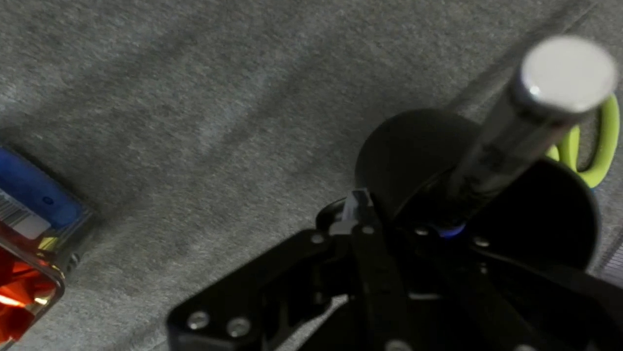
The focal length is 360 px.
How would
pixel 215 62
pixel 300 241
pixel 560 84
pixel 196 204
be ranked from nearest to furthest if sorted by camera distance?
pixel 560 84, pixel 300 241, pixel 215 62, pixel 196 204

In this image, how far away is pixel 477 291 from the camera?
8.9cm

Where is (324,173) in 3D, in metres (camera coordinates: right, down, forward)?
(0.009, -0.001, 0.252)

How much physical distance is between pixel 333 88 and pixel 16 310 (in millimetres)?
204

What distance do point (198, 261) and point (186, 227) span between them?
0.094ft

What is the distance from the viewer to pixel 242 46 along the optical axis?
0.219 metres

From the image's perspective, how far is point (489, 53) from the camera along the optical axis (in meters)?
0.234

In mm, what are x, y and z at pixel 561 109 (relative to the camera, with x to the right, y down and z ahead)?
(47, -12, 68)

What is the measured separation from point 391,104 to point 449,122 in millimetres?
75

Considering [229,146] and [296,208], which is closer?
[229,146]

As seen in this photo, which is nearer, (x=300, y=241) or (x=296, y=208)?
(x=300, y=241)

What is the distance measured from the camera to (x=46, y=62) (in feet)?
0.690

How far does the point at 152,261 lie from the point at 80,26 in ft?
0.521

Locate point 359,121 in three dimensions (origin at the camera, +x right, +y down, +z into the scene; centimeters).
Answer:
(3.2, -3.6, 24.2)

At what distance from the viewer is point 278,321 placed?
0.102 metres

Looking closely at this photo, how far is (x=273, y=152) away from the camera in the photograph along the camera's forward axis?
0.799ft

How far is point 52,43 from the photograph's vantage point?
0.680 feet

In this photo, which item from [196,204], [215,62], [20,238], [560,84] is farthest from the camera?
[196,204]

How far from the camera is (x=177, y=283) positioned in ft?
0.885

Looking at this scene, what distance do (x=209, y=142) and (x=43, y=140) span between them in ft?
0.330

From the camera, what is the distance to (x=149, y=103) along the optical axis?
225 mm

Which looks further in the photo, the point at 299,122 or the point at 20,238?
the point at 299,122

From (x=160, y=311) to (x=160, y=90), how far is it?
168 millimetres
